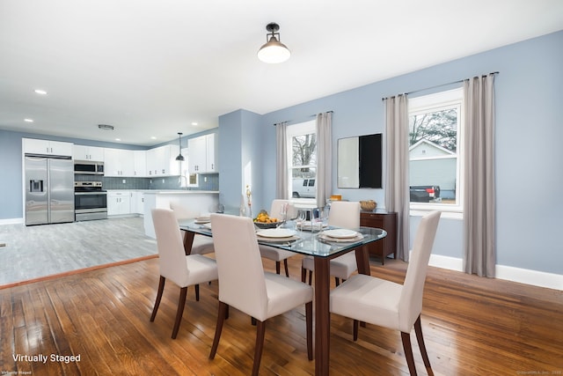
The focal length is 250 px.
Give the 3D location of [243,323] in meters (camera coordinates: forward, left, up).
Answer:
(2.05, 0.31, -1.09)

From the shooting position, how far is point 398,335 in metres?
1.83

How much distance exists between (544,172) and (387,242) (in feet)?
5.91

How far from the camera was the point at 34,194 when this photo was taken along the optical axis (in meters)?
6.70

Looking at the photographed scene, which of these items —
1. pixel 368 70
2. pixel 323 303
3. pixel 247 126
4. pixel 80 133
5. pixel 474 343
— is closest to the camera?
pixel 323 303

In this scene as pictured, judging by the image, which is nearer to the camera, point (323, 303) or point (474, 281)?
point (323, 303)

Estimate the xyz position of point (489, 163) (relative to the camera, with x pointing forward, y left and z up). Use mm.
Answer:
(2906, -2378, 282)

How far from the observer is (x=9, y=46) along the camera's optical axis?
2.70 m

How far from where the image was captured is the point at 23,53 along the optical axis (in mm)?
2844

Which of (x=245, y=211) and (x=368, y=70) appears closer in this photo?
(x=245, y=211)

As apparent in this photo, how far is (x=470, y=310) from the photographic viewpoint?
2195mm

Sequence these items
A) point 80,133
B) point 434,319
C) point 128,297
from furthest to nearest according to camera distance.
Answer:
point 80,133 > point 128,297 > point 434,319

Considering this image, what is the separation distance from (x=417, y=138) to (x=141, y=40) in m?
3.66

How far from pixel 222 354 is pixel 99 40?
10.3 ft

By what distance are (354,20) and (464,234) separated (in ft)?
8.92

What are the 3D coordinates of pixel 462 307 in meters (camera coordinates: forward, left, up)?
(2.24, -1.59, -1.06)

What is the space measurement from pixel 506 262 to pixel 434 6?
2.79 m

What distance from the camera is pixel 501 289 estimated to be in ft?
8.60

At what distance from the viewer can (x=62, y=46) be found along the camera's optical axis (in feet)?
8.91

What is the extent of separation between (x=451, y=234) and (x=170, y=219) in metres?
3.33

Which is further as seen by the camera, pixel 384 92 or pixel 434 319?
pixel 384 92

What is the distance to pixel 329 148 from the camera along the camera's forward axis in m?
4.30

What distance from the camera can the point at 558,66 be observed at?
2.61 metres
